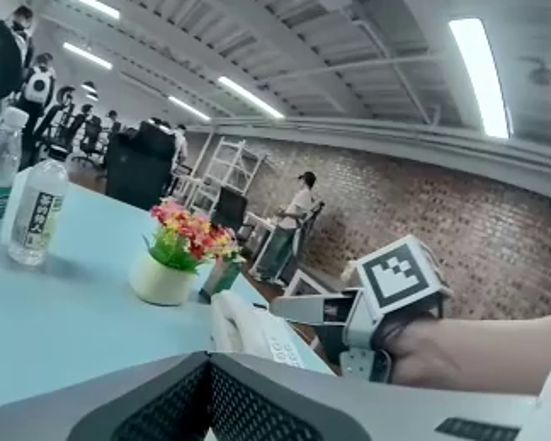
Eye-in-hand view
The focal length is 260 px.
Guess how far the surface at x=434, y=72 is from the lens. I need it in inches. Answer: I'd estimate 87.5 inches.
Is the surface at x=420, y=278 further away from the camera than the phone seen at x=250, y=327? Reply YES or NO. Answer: NO
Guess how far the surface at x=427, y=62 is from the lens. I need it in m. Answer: Estimated at 2.144 metres.
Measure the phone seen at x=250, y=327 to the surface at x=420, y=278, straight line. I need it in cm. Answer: They're about 25.5 centimetres apart.
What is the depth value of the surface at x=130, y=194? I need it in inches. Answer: About 53.1 inches from the camera.
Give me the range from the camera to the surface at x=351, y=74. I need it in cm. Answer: Maybe 302.5 centimetres.
